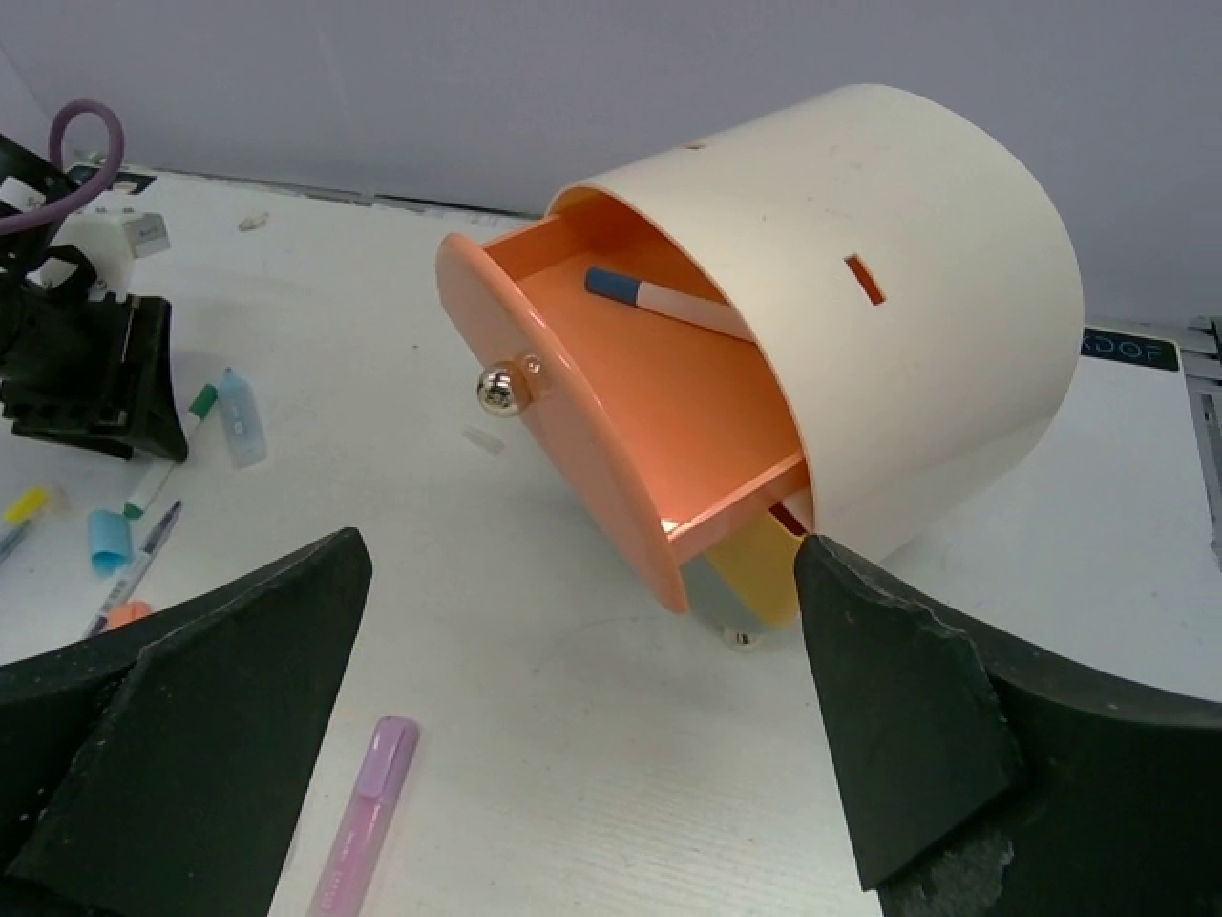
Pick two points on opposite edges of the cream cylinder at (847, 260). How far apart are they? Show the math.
Actual span ≈ 20.9 cm
Endpoints: (739, 128), (1013, 463)
Span in pixels = sqrt((1013 - 739)^2 + (463 - 128)^2) = 433 px
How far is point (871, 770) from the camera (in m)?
0.111
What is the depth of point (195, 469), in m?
0.556
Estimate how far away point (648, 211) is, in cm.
29.7
